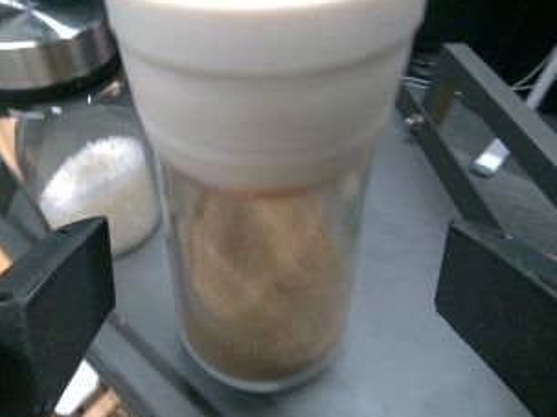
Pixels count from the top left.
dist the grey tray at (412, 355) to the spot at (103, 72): 21.1 cm.
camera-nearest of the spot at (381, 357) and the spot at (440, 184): The spot at (381, 357).
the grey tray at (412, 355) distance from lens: 21.8 cm.
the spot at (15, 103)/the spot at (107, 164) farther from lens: The spot at (107, 164).
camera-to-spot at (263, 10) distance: 8.0 cm.
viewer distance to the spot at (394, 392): 20.3 cm.
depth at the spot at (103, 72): 18.1 cm.
